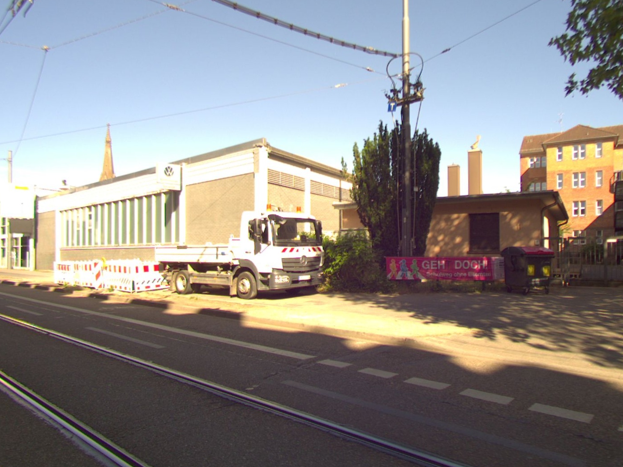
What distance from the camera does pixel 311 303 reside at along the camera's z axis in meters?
12.9

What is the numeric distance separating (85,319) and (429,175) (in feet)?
35.5

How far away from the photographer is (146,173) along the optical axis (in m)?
25.6

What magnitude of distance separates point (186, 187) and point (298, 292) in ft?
33.8

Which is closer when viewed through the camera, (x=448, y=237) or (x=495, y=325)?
(x=495, y=325)

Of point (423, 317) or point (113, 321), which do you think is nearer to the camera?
point (423, 317)

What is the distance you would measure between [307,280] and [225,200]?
780 cm

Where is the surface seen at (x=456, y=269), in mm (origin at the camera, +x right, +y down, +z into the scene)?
(4564, 1098, 13831)

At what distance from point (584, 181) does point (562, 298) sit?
225ft

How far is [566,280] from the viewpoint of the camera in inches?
614

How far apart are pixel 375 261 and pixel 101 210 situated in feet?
71.2

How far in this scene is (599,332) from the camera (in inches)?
305

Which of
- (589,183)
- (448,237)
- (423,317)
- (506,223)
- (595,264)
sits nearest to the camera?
(423,317)

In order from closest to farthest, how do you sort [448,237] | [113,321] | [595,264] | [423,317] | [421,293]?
1. [423,317]
2. [113,321]
3. [421,293]
4. [595,264]
5. [448,237]

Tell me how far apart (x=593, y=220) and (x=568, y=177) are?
24.1 ft

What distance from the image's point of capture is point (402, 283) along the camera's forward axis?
46.6 feet

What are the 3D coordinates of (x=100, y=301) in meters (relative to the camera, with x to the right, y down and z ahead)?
(-7.22, 2.26, 15.70)

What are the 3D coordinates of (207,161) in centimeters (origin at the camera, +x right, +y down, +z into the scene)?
(-484, -328, 2130)

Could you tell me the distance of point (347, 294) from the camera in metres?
14.8

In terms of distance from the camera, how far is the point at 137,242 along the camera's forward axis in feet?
85.4

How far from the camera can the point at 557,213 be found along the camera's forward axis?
20.7 m

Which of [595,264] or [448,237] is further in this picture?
[448,237]

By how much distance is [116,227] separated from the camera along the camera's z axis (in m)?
27.9
